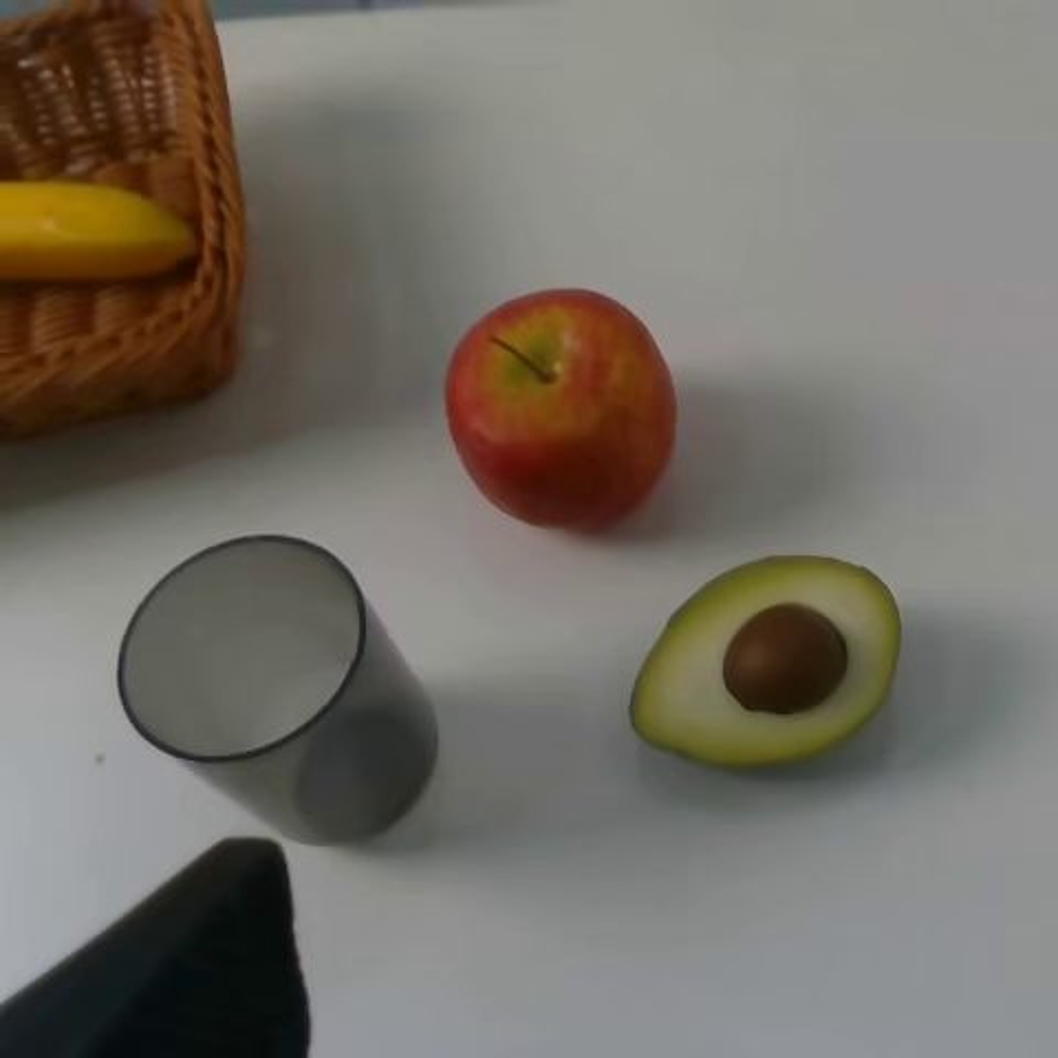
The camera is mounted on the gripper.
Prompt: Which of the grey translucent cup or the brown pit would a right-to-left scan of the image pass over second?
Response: the grey translucent cup

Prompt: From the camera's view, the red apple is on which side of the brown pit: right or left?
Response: left

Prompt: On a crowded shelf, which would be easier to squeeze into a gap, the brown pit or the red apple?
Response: the brown pit

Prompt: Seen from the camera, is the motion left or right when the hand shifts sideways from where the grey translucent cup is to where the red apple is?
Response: right

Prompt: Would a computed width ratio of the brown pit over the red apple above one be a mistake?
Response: yes

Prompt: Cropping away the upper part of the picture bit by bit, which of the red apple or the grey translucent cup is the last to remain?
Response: the grey translucent cup

